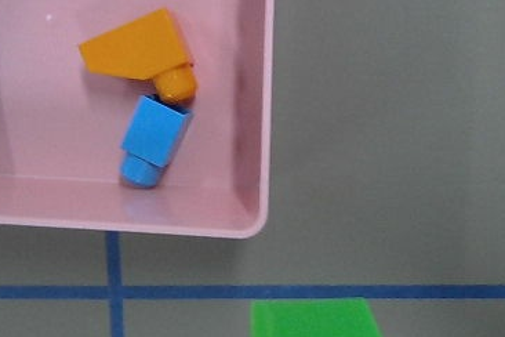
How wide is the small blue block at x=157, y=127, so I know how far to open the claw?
0.033 metres.
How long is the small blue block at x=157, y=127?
0.057 metres.
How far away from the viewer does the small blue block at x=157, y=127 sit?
0.414 metres.
